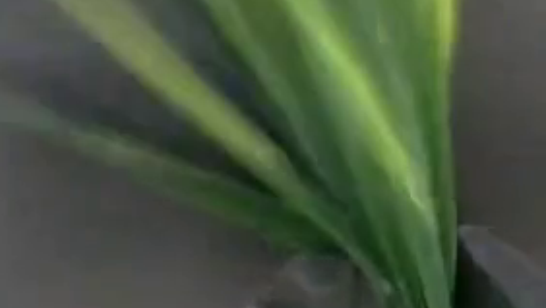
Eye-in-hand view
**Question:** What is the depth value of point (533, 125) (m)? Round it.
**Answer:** 0.10 m, roughly.

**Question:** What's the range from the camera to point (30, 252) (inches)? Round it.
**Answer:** 5 in or so.

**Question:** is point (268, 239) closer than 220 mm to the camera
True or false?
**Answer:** true

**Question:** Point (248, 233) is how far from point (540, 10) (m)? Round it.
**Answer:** It comes to 0.06 m.

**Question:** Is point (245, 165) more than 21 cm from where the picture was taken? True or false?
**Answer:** false

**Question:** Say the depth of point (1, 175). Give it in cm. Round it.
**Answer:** Approximately 11 cm.

